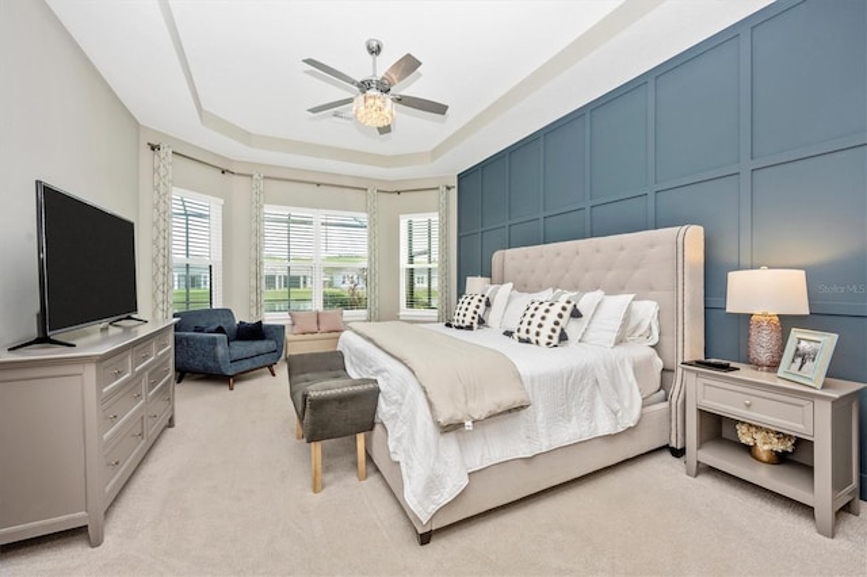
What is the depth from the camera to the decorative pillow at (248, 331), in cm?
488.7
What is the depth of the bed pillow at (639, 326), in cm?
297.1
